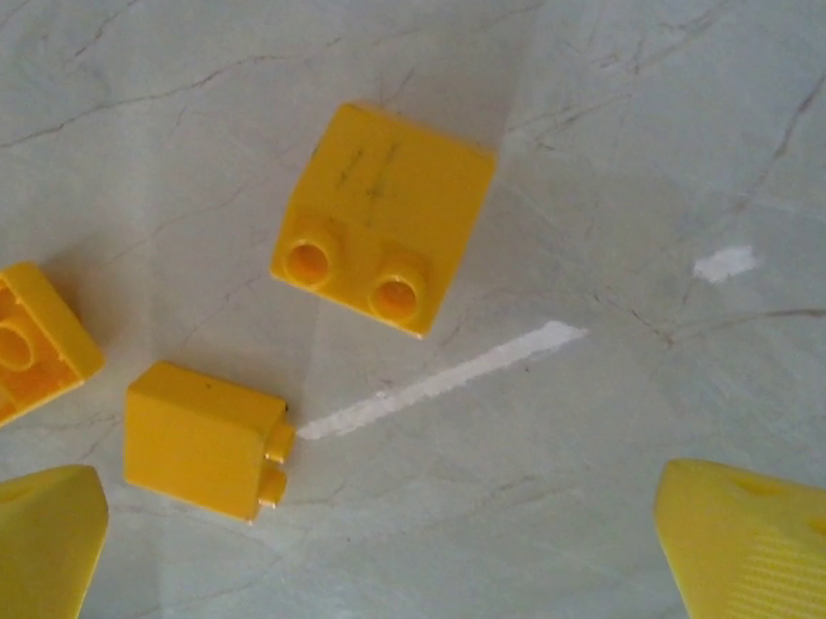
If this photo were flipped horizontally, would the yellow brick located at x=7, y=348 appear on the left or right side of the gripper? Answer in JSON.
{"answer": "right"}
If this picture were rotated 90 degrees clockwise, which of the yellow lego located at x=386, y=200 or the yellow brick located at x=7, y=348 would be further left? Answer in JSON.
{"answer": "the yellow brick"}
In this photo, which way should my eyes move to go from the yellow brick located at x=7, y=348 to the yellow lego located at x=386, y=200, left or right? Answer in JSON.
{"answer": "right"}
